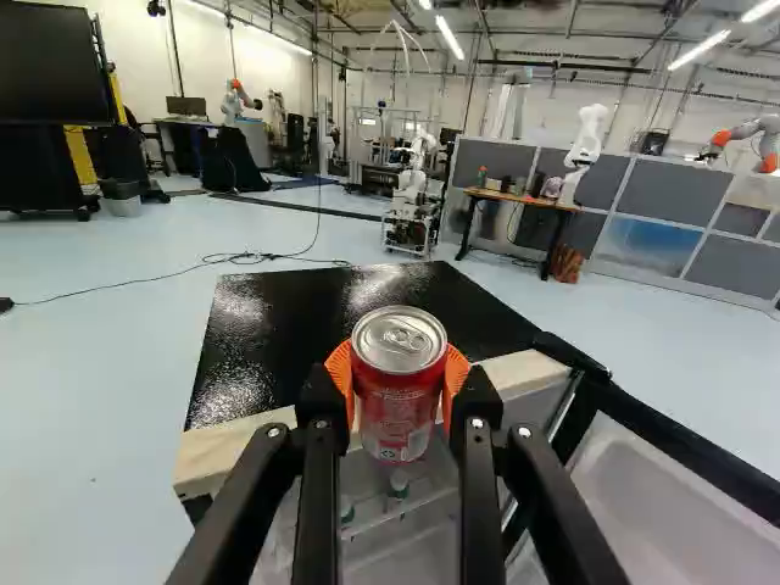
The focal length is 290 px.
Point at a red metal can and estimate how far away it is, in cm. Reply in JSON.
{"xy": [399, 341], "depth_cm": 17.8}
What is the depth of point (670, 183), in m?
2.806
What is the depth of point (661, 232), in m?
2.988
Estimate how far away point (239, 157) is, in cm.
476.1
